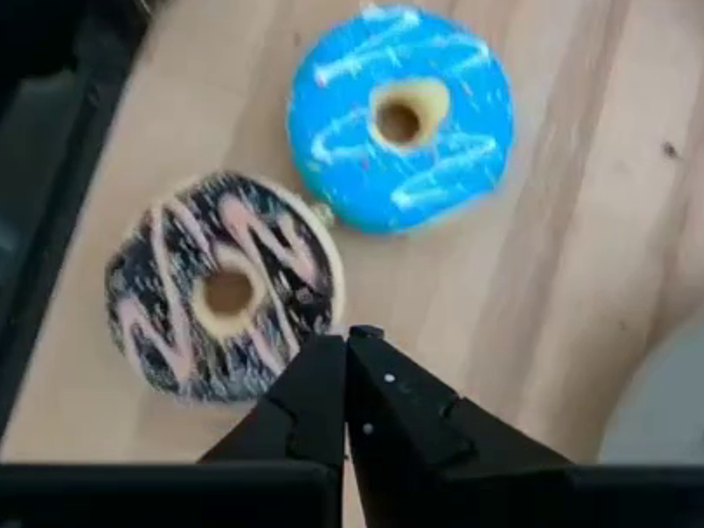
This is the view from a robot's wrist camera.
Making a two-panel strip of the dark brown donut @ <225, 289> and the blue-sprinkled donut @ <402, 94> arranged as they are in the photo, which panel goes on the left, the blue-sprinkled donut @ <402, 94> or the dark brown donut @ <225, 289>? The dark brown donut
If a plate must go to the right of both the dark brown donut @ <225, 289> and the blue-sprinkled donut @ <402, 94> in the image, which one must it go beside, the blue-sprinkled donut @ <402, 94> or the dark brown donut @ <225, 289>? The blue-sprinkled donut
